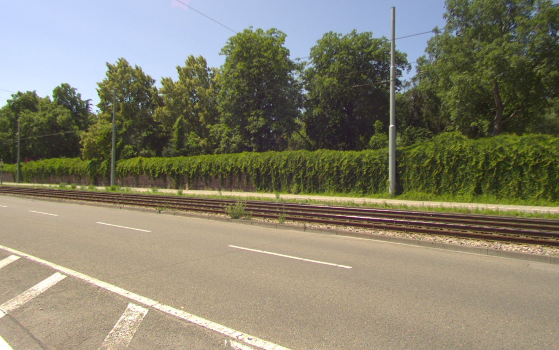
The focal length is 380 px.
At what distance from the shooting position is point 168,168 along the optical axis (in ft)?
114

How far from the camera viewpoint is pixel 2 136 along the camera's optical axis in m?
66.5

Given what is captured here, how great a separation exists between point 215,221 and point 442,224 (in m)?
7.02

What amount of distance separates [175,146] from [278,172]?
15124 mm

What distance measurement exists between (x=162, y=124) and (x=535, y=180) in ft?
118

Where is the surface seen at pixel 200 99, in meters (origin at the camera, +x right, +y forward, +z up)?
(-9.13, 43.32, 8.40)

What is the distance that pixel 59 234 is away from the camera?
31.3 feet

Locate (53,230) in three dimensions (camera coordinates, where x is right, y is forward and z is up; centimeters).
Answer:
(-605, 998, -145)

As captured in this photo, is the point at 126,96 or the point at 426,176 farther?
the point at 126,96

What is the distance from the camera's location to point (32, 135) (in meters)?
69.0

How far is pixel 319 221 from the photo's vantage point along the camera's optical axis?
1214 cm

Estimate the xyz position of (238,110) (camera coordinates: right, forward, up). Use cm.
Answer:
(-360, 3318, 550)

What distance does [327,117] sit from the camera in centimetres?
3508

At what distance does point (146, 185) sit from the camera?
3780cm

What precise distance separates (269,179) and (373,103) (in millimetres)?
11635

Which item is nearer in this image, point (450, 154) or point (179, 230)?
point (179, 230)

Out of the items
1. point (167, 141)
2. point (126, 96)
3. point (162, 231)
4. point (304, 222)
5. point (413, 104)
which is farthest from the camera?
point (126, 96)

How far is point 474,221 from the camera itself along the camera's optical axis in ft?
39.9

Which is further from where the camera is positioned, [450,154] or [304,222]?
[450,154]

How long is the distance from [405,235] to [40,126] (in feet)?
217

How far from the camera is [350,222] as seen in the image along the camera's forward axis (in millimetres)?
12800

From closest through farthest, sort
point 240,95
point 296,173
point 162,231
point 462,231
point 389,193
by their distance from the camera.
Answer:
point 162,231 → point 462,231 → point 389,193 → point 296,173 → point 240,95

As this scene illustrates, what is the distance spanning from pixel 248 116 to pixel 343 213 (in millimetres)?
19322
